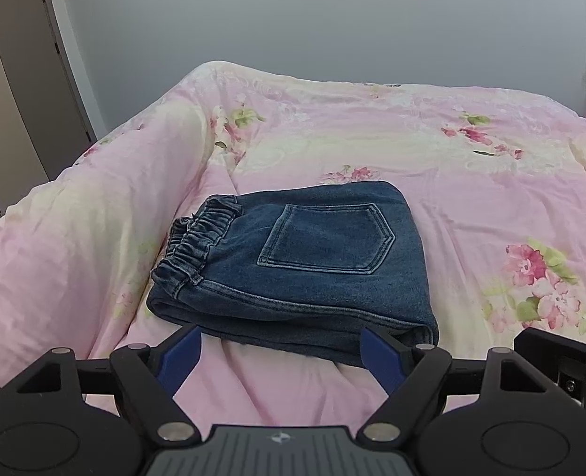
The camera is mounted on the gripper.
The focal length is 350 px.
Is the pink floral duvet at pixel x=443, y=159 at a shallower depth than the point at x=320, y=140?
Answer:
Yes.
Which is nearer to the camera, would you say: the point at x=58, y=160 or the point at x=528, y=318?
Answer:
The point at x=528, y=318.
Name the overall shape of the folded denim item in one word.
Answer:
Rectangular
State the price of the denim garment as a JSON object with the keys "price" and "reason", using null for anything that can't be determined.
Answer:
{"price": null, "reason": "The photo does not show what the garment cost."}
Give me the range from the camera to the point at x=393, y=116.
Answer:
0.778 meters.
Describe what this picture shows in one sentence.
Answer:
A folded dark blue denim garment lies on pink fabric with a floral pattern, with black gripper parts visible along the bottom of the view.
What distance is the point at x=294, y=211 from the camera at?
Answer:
0.452 meters.
